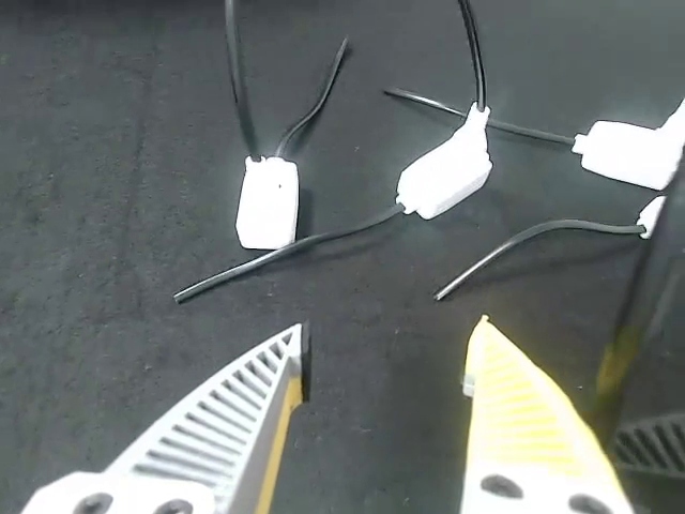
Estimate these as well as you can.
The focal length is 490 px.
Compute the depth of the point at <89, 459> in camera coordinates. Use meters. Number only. 0.212
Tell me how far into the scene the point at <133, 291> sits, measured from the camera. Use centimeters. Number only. 25.1
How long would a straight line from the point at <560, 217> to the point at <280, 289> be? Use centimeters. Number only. 16.5
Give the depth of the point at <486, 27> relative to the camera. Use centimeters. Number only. 36.8
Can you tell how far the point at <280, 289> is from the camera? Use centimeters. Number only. 25.4
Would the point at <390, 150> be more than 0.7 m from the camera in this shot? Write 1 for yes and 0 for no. 0
